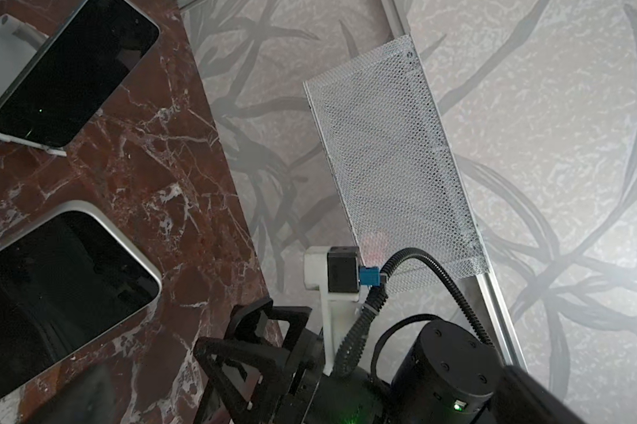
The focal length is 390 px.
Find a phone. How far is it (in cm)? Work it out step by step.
Pixel: (80, 65)
Edge pixels: (18, 137), (132, 5)
Size in the image = √((132 - 18)² + (137 - 5)²) = 174 px
Actual size ≈ 14.6 cm
Depth = focal length × actual size / size in the image = 390 × 14.6 / 174 = 32.7 cm
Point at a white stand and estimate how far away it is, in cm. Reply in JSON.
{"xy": [11, 42], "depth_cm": 36.6}
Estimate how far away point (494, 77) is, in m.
0.638
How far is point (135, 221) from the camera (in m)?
0.456
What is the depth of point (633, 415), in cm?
61.7
